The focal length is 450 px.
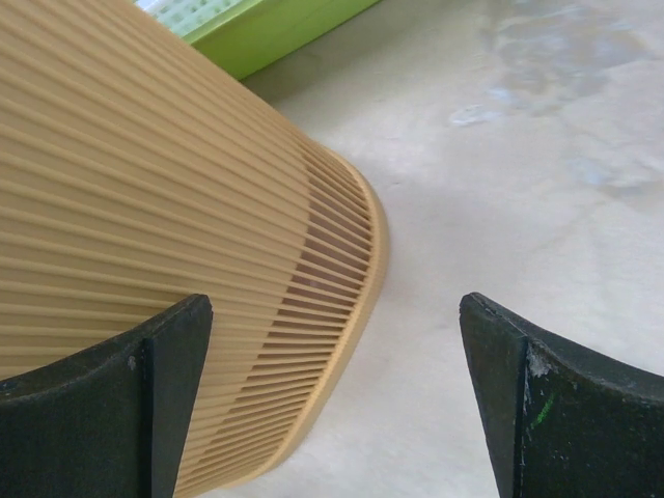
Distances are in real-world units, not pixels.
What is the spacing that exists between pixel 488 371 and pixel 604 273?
16.8cm

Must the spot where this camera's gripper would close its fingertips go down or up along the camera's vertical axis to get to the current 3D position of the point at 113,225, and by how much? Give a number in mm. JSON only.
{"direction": "up", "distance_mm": 25}

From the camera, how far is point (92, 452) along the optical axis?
0.256 ft

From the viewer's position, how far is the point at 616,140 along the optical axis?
0.255 m

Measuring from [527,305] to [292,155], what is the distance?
161mm

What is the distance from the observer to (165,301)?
0.483 feet

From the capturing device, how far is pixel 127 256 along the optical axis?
0.134m

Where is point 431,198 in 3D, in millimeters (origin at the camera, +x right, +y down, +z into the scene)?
(64, -32, 287)

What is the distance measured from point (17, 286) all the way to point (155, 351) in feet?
0.138

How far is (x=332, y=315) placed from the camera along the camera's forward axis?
0.741 feet

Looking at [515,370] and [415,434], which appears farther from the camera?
[415,434]

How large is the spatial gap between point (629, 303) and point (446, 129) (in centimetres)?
14.8

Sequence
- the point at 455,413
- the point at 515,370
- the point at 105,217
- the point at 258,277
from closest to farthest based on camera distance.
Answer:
the point at 515,370 < the point at 105,217 < the point at 258,277 < the point at 455,413

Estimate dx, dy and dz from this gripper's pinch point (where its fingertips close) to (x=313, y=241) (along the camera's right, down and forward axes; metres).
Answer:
(-0.009, -0.021, 0.055)

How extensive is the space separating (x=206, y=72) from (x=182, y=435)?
123mm

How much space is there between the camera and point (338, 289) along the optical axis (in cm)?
22.6

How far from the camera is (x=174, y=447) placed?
11.6cm

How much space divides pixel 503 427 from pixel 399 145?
0.734 ft

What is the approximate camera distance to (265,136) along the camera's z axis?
7.20 inches

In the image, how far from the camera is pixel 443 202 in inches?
11.19

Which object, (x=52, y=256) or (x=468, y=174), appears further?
(x=468, y=174)

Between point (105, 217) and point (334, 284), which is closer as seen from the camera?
point (105, 217)

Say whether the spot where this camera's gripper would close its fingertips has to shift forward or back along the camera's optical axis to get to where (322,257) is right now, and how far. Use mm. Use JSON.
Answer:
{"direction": "forward", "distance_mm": 61}

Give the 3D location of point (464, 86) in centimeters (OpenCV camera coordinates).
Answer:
(8.7, -10.6, 29.3)

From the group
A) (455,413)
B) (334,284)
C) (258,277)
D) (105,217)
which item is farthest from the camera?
(455,413)

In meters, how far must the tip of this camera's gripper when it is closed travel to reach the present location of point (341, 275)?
0.076

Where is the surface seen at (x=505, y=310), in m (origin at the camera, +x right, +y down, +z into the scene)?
(0.047, 0.017, 0.120)
